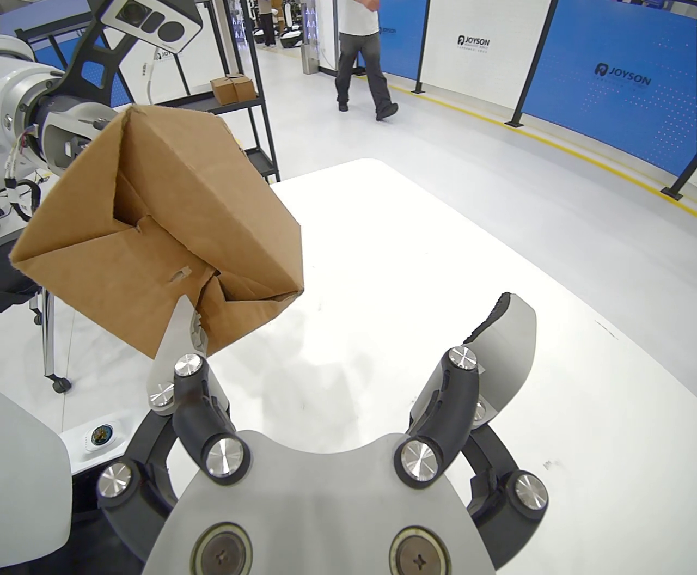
What is the depth value of the carton @ column 164, row 218? Reply in plain English. That's 11 cm.
Estimate how far from the lens the spot at pixel column 418, row 310 is. Reply in plain English. It's 38 cm away.
What's the length of the vector from the spot at pixel column 351, row 375 to the spot at pixel column 318, row 72? Reply in plain English. Roughly 503 cm.
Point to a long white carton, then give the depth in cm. I don't see a long white carton.
